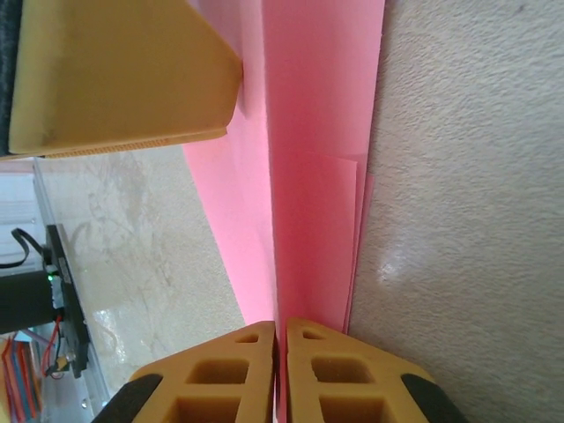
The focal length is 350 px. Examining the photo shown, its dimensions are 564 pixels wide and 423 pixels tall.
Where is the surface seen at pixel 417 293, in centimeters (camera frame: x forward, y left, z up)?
(7.1, -2.8, -1.7)

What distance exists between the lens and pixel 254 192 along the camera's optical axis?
109 millimetres

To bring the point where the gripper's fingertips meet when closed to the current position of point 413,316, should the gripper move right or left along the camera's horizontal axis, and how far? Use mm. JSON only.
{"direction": "right", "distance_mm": 27}

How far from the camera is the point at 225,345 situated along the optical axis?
7.5 cm

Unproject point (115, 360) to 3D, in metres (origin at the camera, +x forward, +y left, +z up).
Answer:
(0.268, 0.128, -0.118)

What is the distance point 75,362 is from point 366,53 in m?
0.425

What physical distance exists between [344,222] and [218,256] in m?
0.065

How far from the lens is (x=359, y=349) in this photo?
0.073 metres

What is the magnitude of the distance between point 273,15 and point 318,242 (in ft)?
0.189

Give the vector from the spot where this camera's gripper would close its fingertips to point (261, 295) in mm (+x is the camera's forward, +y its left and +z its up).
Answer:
(19, 7, 6)

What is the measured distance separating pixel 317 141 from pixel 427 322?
0.153ft

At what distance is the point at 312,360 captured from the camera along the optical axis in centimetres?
7.0

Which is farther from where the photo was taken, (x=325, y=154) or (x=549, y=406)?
(x=325, y=154)

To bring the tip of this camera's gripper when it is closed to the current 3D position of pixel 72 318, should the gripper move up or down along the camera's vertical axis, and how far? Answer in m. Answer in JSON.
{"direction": "down", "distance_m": 0.080}

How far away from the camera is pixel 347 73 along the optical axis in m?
0.077

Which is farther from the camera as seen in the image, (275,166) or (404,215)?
(275,166)

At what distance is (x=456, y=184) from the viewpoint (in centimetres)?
6.3

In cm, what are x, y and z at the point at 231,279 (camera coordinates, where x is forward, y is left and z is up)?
(12.7, 1.8, -2.6)

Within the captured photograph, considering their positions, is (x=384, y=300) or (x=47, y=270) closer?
(x=384, y=300)

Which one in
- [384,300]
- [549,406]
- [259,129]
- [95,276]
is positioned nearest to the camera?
[549,406]

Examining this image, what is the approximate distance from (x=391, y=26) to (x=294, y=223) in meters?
0.050

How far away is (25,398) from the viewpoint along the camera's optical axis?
703 millimetres

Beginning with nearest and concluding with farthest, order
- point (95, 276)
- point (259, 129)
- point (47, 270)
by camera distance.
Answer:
point (259, 129)
point (95, 276)
point (47, 270)

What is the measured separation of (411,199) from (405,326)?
2.7 cm

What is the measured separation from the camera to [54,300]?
388mm

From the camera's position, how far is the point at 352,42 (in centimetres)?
7.5

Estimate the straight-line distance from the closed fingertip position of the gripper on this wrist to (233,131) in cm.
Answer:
6.4
